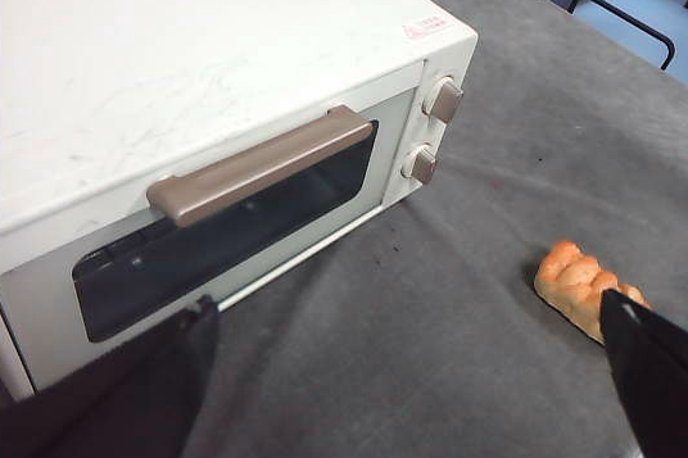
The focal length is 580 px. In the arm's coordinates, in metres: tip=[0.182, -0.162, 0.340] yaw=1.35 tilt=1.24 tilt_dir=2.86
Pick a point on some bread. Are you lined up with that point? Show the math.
Bread: at (582, 289)
Spot straight below the gripper: below the picture
Gap right in the picture ≈ 0.203 m
Gap up in the picture ≈ 0.256 m
Picture right, in the arm's axes = (cos(yaw), sin(yaw)) = (cos(1.35), sin(1.35)) = (0.219, 0.976)
Picture up, in the arm's axes = (-sin(yaw), cos(yaw)) = (-0.976, 0.219)
Move = gap right × picture right + gap up × picture up = 0.203 × (0.219, 0.976) + 0.256 × (-0.976, 0.219) = (-0.205, 0.254) m
New position = tip + move = (0.182, -0.162) + (-0.205, 0.254) = (-0.023, 0.092) m
Distance to move = √((-0.205)² + 0.254²) = 0.326 m
Lined up (within 0.02 m)? 0.326 ≥ 0.02, so no
